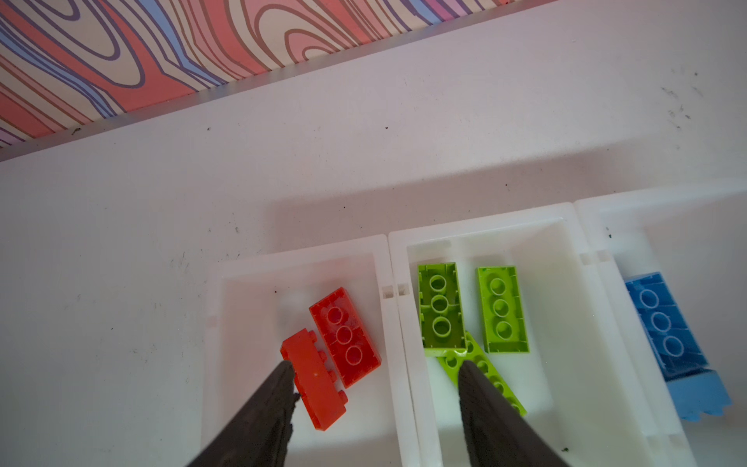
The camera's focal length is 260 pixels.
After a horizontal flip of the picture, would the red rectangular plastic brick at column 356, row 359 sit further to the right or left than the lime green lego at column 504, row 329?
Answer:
right
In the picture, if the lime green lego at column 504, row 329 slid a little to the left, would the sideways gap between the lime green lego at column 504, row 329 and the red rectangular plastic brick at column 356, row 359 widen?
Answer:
no
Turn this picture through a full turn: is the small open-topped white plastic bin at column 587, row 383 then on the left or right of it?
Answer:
right
